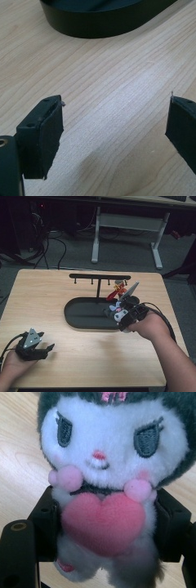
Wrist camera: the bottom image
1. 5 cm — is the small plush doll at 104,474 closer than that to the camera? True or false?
false
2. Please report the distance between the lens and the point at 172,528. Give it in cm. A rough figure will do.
8 cm
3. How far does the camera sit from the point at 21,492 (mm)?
240 mm
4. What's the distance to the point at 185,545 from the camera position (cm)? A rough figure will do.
8 cm
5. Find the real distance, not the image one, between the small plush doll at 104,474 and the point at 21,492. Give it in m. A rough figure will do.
0.20 m
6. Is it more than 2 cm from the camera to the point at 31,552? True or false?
true
